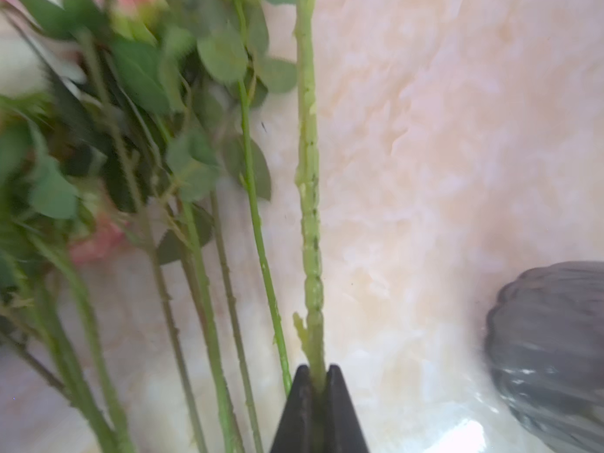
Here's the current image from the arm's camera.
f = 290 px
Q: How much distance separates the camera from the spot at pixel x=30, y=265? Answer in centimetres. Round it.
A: Maybe 18cm.
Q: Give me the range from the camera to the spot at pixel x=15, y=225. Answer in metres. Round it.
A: Approximately 0.17m.
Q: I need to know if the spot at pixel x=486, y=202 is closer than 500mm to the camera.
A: yes
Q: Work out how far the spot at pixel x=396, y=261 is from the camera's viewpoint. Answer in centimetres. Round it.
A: Looks like 21cm.
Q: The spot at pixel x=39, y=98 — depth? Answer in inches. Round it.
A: About 7in.
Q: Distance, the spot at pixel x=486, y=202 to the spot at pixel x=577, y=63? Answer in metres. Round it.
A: Roughly 0.15m in a straight line.
